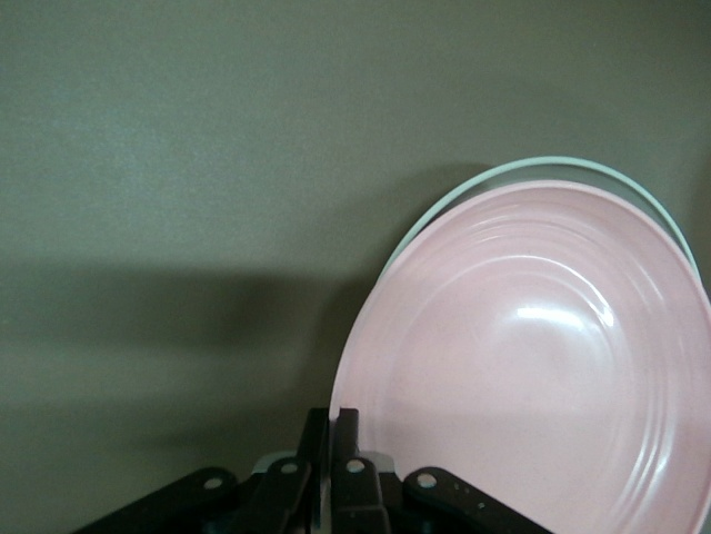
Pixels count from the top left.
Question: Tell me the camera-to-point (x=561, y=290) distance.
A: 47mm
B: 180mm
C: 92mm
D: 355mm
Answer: B

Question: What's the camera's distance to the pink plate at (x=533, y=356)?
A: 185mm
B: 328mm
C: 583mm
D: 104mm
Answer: A

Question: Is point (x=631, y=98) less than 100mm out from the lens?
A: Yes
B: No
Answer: B

